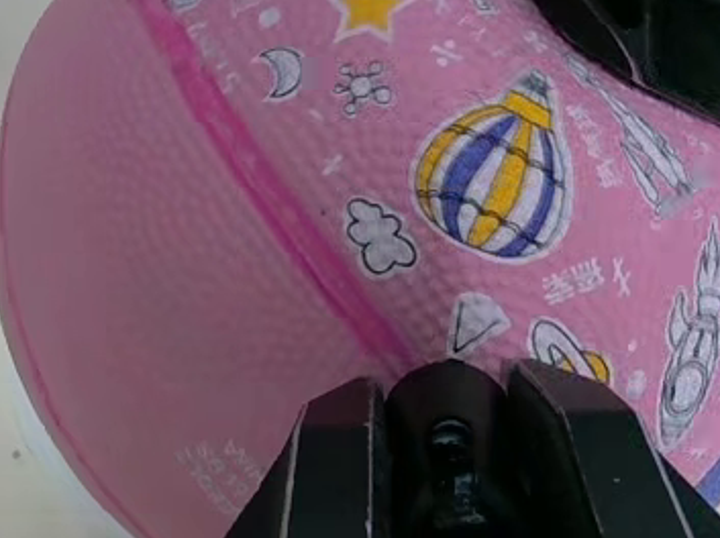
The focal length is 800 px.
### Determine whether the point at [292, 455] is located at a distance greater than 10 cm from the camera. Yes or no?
No.

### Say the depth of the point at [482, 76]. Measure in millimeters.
Roughly 104 mm.

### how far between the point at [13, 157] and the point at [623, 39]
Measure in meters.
Best guess: 0.094 m.

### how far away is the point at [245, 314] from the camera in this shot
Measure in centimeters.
Roughly 10.4 cm.

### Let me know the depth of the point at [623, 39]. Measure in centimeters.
Roughly 10.8 cm from the viewpoint.

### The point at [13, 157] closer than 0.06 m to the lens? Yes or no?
No.

